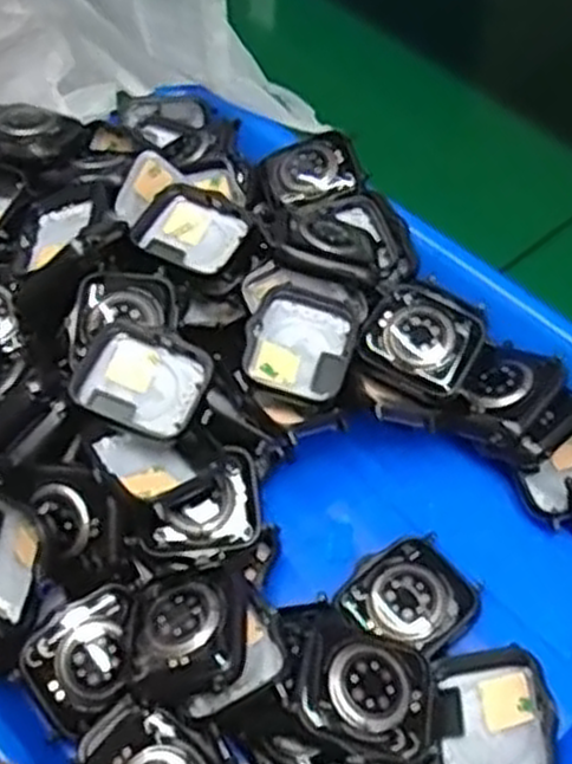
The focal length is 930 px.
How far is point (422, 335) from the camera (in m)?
0.340
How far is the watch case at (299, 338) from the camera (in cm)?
34.3
